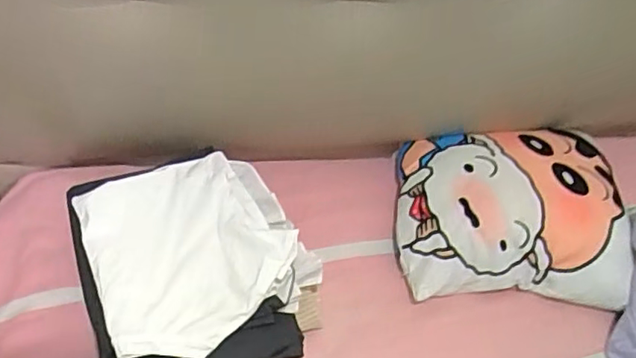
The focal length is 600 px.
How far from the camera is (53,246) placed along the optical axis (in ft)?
2.936

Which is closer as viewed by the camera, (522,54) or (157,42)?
(157,42)

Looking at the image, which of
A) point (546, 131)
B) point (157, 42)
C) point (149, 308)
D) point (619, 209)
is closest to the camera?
point (149, 308)

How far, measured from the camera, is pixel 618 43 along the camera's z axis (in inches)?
39.73

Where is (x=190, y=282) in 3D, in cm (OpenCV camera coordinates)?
(-15.9, 12.9, 74.3)

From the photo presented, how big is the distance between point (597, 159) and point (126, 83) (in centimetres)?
78.7

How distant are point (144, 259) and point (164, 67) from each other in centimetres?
29.9

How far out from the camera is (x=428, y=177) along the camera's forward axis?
0.999 meters

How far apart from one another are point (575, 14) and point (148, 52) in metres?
0.669

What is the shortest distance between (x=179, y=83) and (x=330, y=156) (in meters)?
0.338

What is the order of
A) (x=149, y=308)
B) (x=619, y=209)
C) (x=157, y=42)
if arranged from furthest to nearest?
(x=619, y=209), (x=157, y=42), (x=149, y=308)

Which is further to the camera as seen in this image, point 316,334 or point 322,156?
point 322,156

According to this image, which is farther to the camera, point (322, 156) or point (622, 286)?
point (322, 156)

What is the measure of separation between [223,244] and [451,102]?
0.538 m

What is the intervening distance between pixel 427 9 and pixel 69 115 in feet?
1.904

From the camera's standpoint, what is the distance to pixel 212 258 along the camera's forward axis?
76.5 centimetres

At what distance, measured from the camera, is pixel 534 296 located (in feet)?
3.127

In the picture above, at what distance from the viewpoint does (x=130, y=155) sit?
3.257ft

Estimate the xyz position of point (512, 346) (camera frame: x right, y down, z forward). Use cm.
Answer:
(28.8, 24.8, 89.9)

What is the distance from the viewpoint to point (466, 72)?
3.436 feet

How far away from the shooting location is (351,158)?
1137 millimetres

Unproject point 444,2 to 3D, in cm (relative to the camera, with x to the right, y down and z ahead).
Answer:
(18.8, -26.3, 89.0)

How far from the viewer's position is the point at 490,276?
0.933 metres
